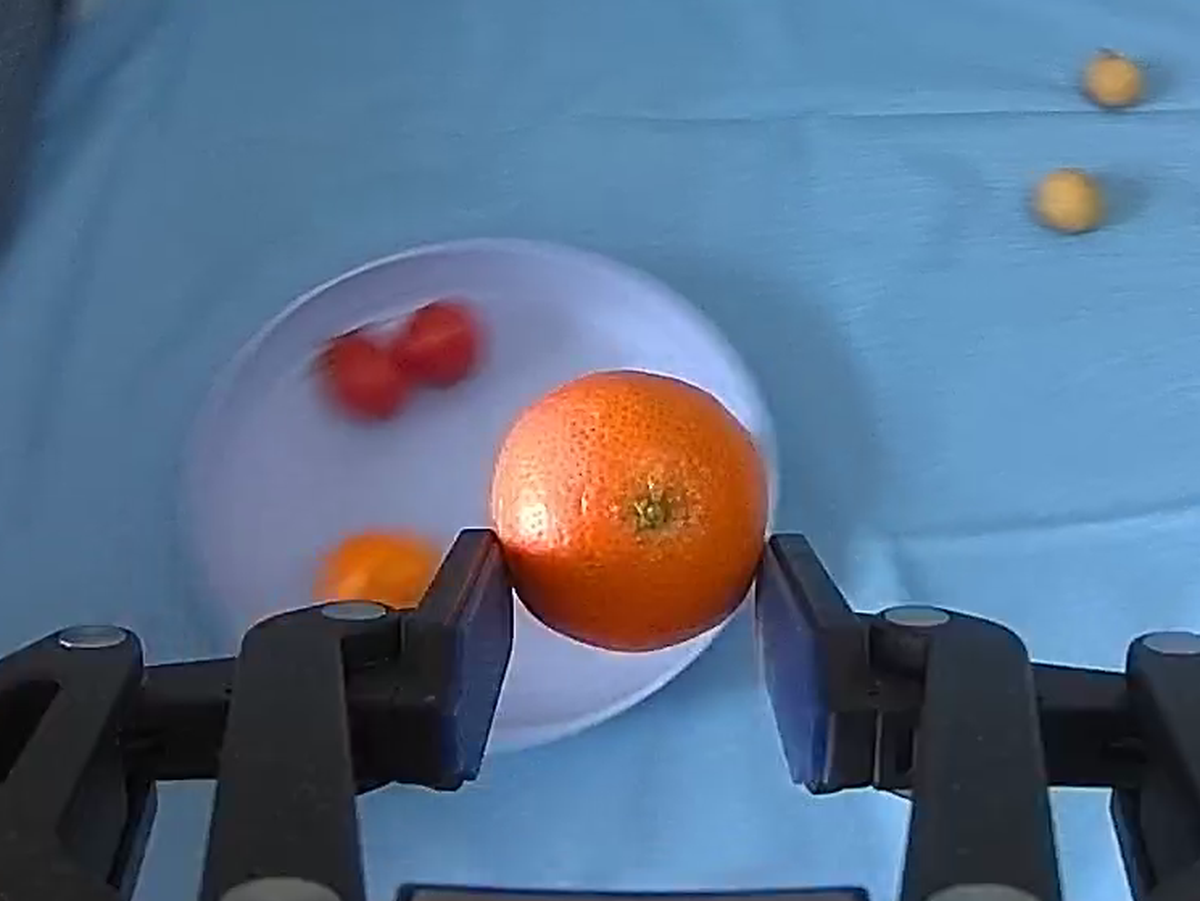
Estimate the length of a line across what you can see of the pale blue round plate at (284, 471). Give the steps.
Actual size ≈ 19.5 cm
Opposite edges: (189, 476), (724, 340)
Size in pixels = √((724 − 189)² + (476 − 340)²) = 552 px
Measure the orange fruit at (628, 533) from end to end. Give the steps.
Actual size ≈ 3.4 cm
Opposite edges: (628, 371), (628, 650)
Size in pixels = 650 − 371 = 279 px
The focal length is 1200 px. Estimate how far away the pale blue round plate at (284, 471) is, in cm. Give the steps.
Depth = focal length × actual size / size in pixels = 1200 × 19.5 / 552 = 42.4 cm
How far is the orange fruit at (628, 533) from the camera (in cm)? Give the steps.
Depth = focal length × actual size / size in pixels = 1200 × 3.4 / 279 = 14.6 cm
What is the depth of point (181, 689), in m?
0.095
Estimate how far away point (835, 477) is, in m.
0.420
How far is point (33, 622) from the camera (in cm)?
35.9
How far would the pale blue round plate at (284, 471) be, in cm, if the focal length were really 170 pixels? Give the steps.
Depth = focal length × actual size / size in pixels = 170 × 19.5 / 552 = 6.0 cm
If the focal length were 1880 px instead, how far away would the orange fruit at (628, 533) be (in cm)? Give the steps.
Depth = focal length × actual size / size in pixels = 1880 × 3.4 / 279 = 22.9 cm
